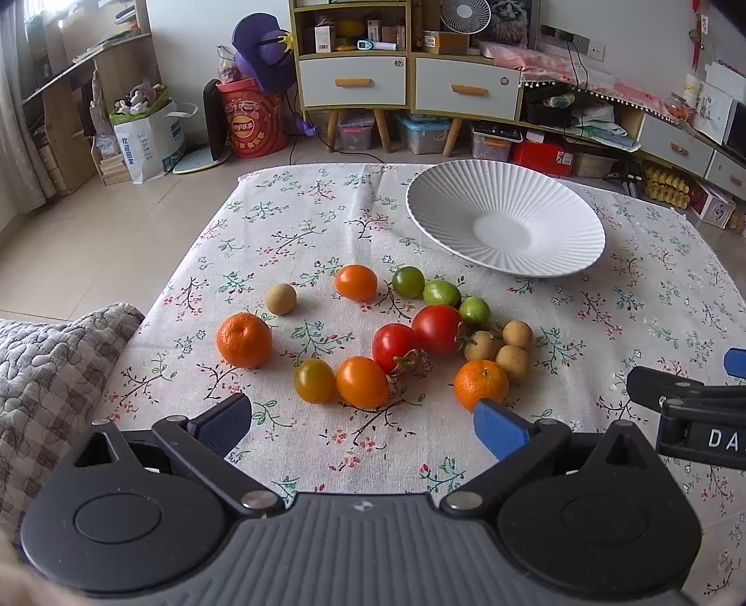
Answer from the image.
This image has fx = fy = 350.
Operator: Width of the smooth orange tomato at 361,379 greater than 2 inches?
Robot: No.
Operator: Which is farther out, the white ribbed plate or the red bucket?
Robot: The red bucket.
